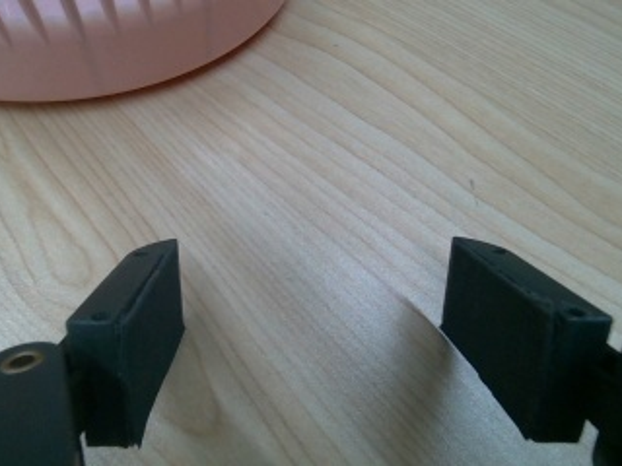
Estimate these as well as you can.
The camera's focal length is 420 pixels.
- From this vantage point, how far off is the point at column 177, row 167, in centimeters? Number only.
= 12.6
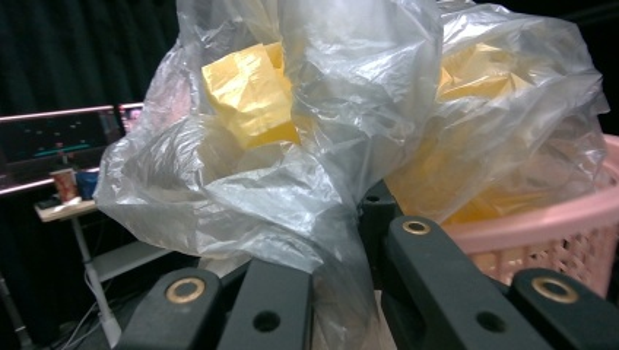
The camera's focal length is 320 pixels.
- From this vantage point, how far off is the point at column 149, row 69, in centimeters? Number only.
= 199.7
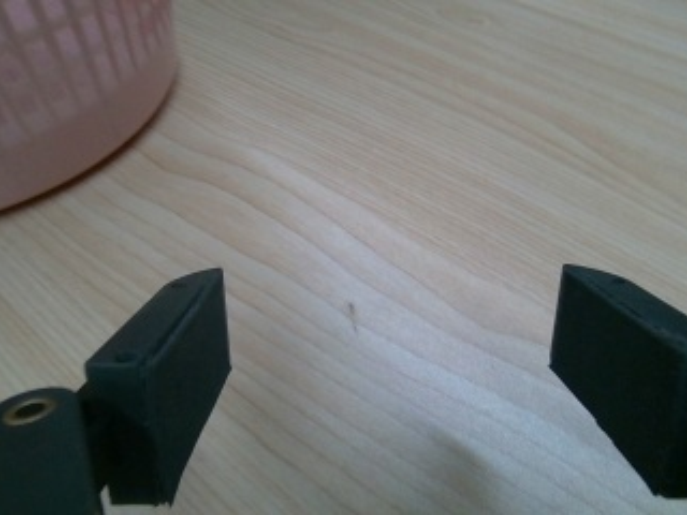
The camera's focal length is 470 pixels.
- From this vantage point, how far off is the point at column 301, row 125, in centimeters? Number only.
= 20.0
